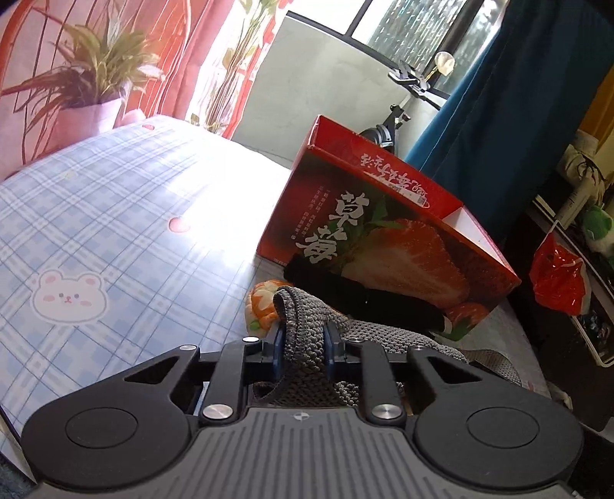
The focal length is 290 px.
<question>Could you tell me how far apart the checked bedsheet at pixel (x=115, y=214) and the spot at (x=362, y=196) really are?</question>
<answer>24.5 cm.</answer>
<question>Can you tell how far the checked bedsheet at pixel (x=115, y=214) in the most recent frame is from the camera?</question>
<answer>24.6 cm.</answer>
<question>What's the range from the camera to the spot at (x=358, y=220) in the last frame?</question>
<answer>26.5 cm.</answer>
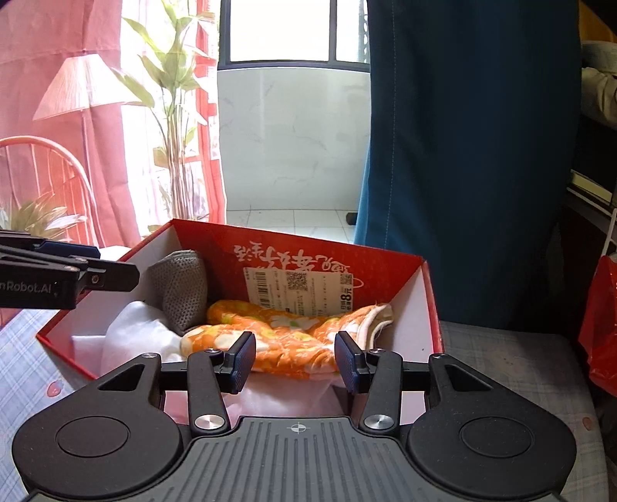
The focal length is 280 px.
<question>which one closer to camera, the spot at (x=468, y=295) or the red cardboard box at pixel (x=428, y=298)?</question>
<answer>The red cardboard box at pixel (x=428, y=298).</answer>
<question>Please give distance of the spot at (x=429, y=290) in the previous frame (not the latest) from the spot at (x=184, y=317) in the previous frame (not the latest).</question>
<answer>25.7 cm.</answer>
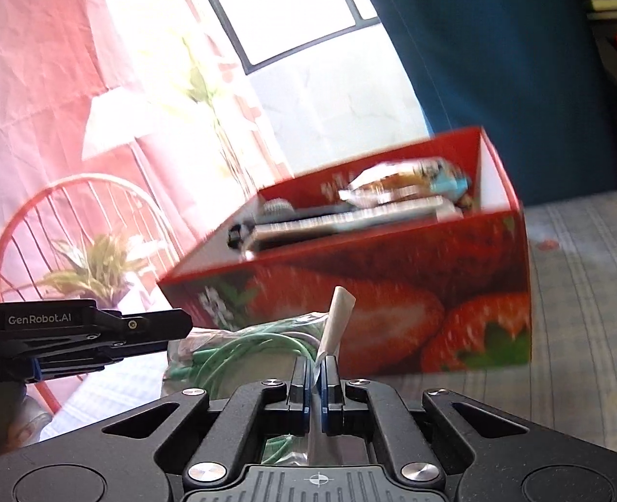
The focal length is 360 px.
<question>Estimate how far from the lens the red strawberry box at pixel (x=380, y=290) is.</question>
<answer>23.5 cm.</answer>
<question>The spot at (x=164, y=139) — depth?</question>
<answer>74.8 cm.</answer>
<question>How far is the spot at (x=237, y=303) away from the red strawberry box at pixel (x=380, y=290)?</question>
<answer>12.1 cm.</answer>
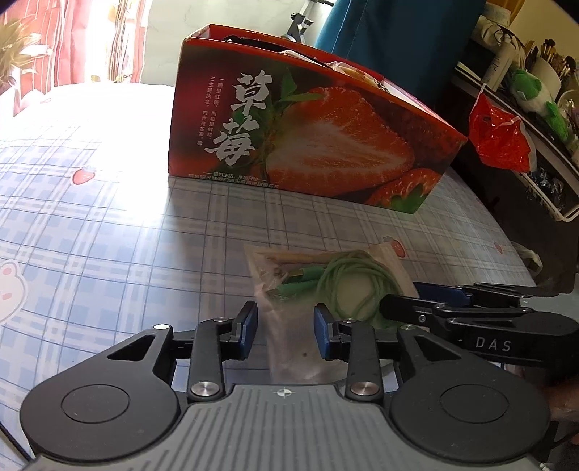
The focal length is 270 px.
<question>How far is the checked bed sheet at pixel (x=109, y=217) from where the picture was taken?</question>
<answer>18.1 cm.</answer>
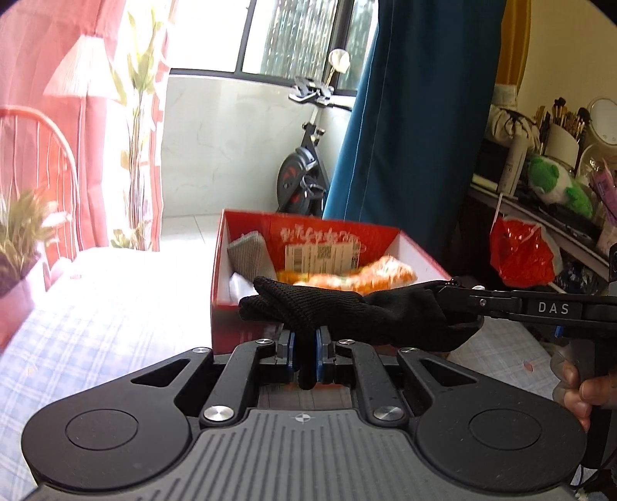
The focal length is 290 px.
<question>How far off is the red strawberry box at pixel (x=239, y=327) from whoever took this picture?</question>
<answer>24.6 cm.</answer>
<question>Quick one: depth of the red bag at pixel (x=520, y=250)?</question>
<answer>43.6 cm.</answer>
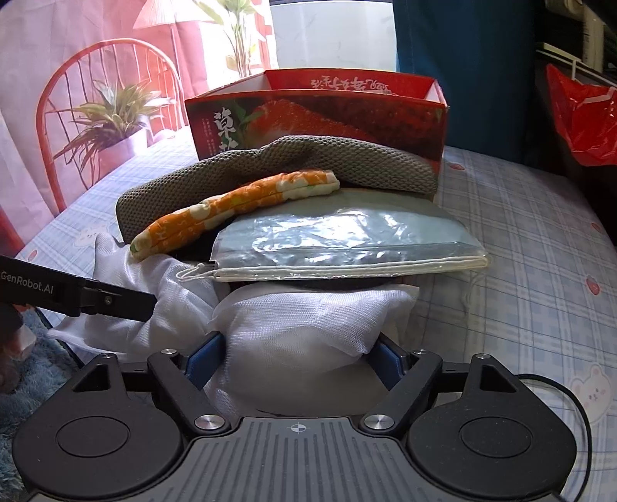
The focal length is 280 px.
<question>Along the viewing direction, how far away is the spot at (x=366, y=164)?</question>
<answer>21.0 cm.</answer>
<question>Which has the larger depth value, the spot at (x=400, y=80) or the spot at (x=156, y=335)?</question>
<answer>The spot at (x=400, y=80).</answer>
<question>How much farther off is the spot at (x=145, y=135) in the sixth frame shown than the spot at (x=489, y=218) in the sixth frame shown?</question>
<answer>30.1 cm.</answer>
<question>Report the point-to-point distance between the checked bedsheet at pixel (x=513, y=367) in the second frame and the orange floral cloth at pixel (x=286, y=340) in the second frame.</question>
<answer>32.7 cm.</answer>
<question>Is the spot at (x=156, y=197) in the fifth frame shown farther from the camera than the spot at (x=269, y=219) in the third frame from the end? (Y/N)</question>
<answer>Y.</answer>
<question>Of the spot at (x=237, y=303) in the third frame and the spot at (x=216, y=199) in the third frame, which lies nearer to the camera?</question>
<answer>The spot at (x=237, y=303) in the third frame.</answer>
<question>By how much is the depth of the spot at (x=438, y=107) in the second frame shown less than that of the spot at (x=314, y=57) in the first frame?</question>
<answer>135.1 cm.</answer>
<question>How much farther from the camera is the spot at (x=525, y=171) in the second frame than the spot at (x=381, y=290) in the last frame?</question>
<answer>10.0 cm.</answer>
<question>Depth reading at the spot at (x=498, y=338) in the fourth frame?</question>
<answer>10.5 cm.</answer>
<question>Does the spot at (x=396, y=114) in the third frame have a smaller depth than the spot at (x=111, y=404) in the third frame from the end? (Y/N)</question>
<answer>N.</answer>
